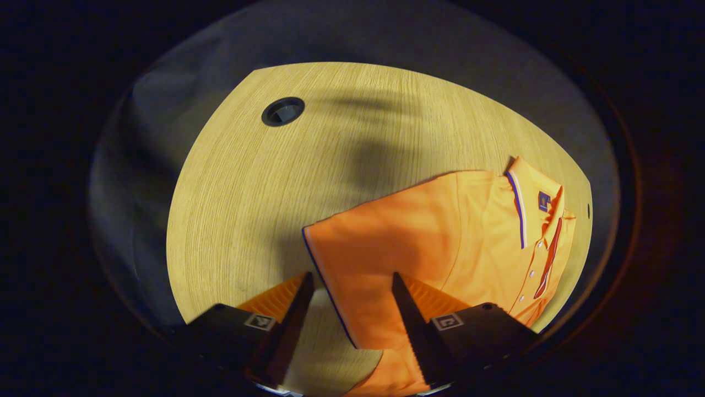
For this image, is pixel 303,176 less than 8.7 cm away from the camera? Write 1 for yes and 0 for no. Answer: 0
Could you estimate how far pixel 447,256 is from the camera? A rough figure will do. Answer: 14 cm
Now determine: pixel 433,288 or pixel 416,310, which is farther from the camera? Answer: pixel 433,288
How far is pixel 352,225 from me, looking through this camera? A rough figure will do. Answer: 15 cm
